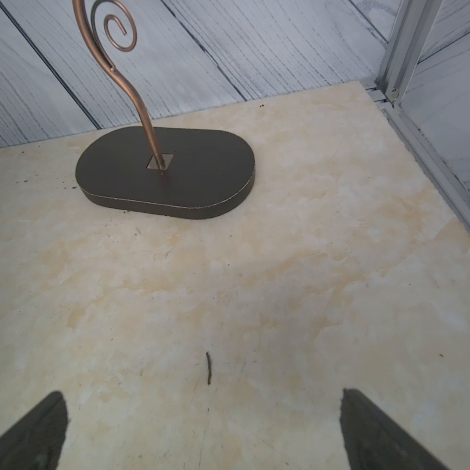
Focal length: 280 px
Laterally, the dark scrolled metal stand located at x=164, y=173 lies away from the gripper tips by 4.7 cm left.
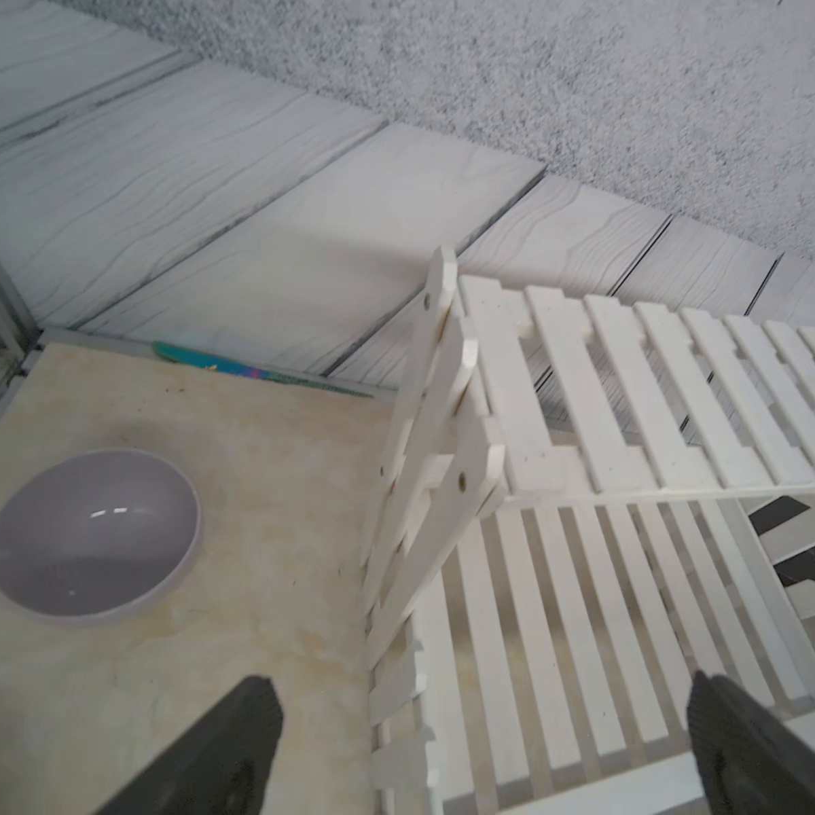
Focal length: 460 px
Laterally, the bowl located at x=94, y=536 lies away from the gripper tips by 27.6 cm left.
